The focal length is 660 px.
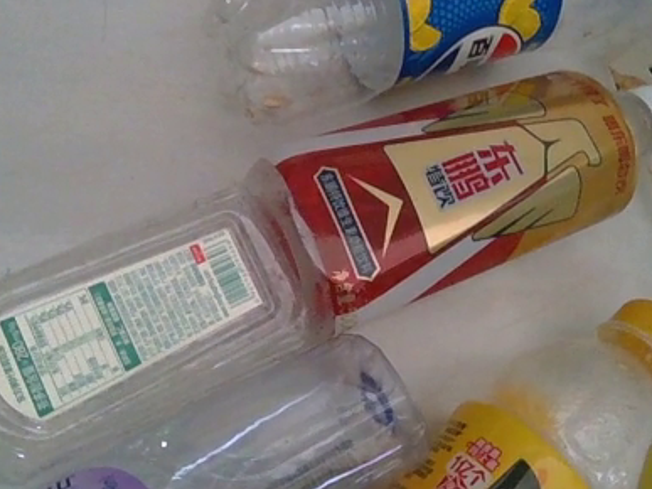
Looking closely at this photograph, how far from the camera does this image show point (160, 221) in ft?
0.673

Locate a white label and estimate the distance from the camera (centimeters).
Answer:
(122, 327), 19.0 centimeters

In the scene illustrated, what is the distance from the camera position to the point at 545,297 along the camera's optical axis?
294mm

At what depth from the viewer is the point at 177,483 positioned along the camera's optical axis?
0.196 meters

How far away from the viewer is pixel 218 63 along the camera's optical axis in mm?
282

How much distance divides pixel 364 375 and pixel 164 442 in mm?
67

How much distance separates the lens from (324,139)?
0.222 meters

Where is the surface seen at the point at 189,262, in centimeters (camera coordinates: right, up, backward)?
(-4.1, -0.5, -19.8)

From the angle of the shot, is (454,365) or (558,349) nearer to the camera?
(558,349)

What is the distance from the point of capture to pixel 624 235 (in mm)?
312

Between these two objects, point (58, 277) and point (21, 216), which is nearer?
point (58, 277)

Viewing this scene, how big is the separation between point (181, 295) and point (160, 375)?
24 mm

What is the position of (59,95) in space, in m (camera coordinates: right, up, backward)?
(-0.108, 0.060, -0.262)

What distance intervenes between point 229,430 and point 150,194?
102mm

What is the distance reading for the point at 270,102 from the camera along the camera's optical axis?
24.6 cm

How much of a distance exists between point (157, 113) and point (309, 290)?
0.372 ft

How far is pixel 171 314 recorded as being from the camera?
194 mm

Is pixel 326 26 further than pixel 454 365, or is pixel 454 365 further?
pixel 454 365
